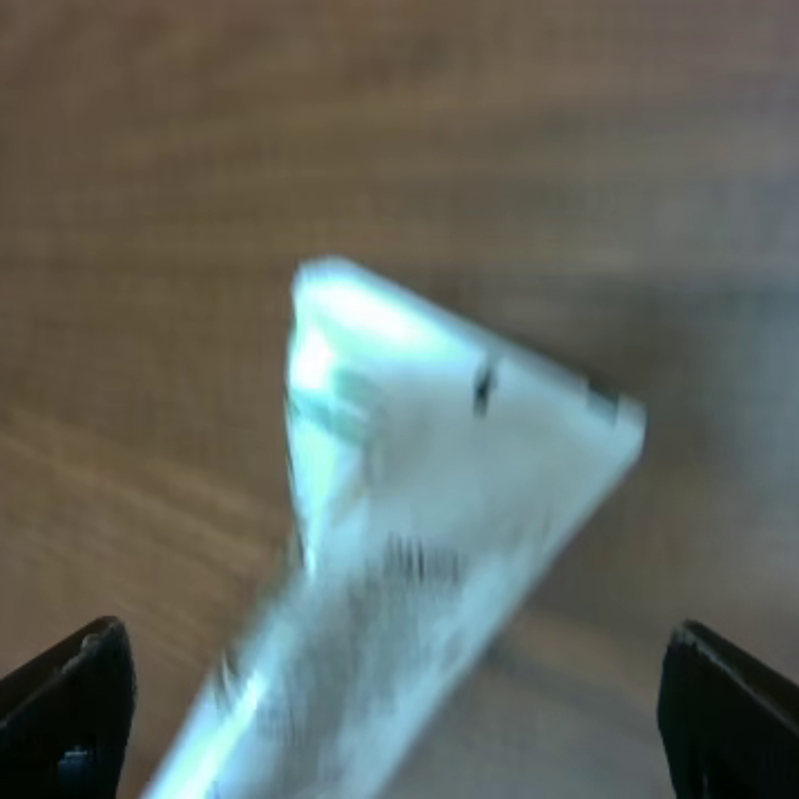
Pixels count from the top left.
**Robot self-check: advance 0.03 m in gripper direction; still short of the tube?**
yes

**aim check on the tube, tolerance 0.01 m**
no

